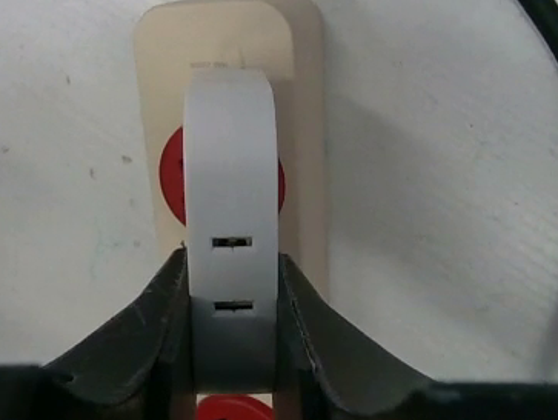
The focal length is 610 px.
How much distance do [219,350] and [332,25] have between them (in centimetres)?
9.7

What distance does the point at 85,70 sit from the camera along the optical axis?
0.195 meters

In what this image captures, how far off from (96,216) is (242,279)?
11.1cm

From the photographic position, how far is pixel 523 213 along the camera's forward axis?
7.04 inches

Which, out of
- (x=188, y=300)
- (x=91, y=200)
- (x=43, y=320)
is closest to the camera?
(x=188, y=300)

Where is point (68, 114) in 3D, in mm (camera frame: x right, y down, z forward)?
(-73, -33, 203)

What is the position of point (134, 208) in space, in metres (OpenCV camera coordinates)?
(-0.051, -0.001, 0.210)

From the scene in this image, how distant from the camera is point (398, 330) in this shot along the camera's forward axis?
0.203m

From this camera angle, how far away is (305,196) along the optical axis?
0.167m

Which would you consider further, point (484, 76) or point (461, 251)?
point (461, 251)

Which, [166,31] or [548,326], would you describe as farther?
[548,326]

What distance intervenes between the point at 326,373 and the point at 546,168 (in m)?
0.121

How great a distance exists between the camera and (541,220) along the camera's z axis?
0.178 m

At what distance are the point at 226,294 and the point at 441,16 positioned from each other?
9.8 centimetres

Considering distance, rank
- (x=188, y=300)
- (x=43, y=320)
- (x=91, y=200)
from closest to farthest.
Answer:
(x=188, y=300), (x=91, y=200), (x=43, y=320)

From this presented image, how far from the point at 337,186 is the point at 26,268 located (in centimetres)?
12.9

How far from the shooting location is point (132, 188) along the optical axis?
0.681 ft

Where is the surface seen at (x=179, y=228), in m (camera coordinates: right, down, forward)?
(-0.030, 0.005, 0.177)

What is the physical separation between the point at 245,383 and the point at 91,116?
0.377 feet

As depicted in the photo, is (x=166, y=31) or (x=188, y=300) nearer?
(x=188, y=300)

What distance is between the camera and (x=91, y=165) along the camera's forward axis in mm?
208

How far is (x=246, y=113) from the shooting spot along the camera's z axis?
12.0cm

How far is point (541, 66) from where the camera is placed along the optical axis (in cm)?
16.3
